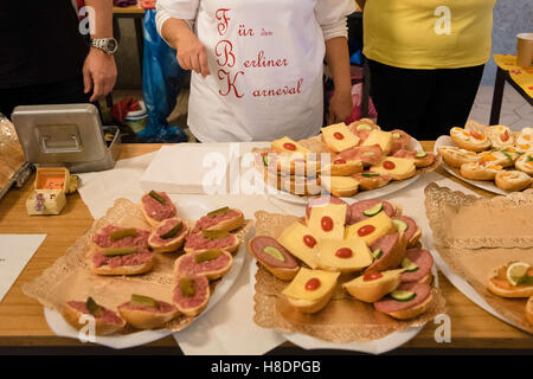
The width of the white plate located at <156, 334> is 0.3 meters.
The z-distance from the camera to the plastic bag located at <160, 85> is 2.9 meters.
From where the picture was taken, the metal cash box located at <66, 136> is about 1.5 meters away.
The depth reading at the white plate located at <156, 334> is 1.1 meters.
